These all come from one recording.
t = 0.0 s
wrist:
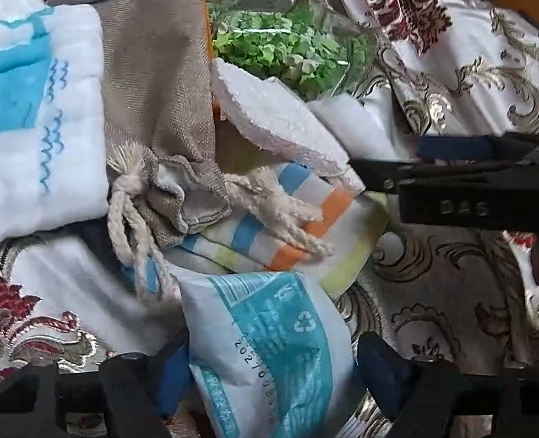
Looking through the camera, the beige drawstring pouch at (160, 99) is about 0.175m away.
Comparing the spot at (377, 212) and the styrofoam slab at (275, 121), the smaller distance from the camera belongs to the styrofoam slab at (275, 121).
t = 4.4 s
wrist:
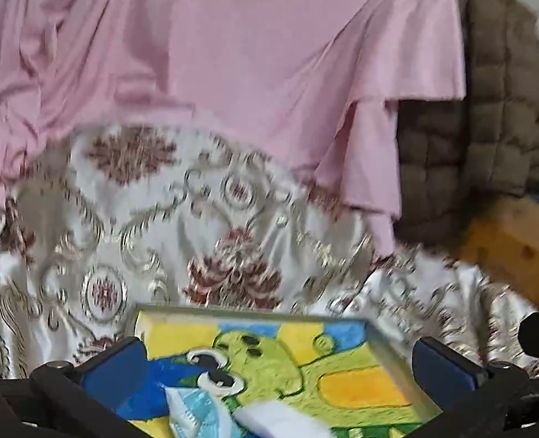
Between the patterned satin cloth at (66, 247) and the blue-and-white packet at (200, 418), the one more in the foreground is the blue-and-white packet.
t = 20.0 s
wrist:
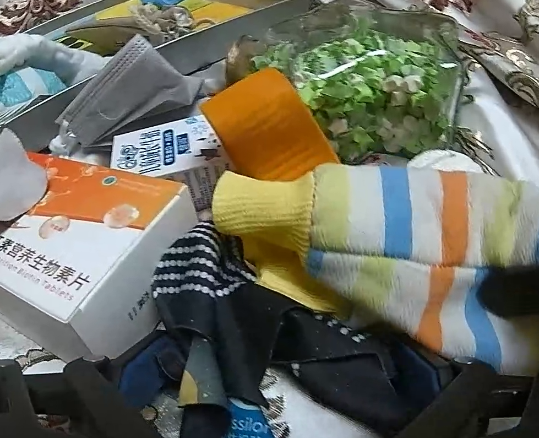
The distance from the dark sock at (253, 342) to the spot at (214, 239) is 0.042m.
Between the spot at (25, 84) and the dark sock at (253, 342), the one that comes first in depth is the dark sock at (253, 342).
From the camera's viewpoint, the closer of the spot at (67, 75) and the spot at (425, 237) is the spot at (425, 237).
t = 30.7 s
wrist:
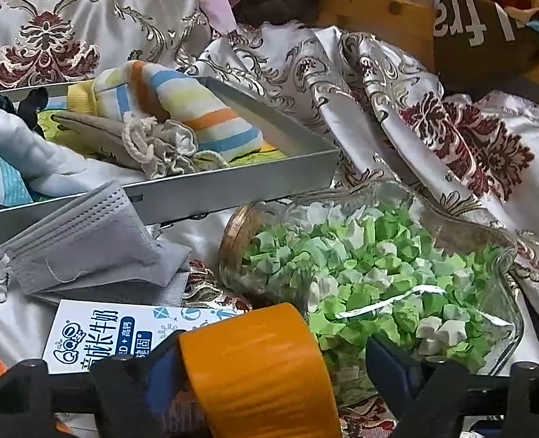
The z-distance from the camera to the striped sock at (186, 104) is 0.332m.
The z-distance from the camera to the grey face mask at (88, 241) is 0.169m.
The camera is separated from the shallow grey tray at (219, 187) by 0.279m.
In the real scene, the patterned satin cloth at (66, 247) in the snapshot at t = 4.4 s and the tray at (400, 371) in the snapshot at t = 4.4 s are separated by 0.495m, point to point.
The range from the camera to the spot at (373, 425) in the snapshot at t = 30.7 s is 0.175m.
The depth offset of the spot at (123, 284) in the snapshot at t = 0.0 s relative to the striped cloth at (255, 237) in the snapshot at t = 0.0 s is -0.028m.
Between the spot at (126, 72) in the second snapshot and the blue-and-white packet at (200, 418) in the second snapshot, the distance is 0.894m.
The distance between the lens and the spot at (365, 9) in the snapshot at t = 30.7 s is 0.672m.
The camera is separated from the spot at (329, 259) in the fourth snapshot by 0.207m.
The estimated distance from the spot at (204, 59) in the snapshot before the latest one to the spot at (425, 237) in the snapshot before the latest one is 0.267m.
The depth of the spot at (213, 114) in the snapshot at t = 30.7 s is 0.342m.
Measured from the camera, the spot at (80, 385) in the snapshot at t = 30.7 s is 0.083m away.
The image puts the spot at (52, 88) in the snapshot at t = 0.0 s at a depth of 0.145m.
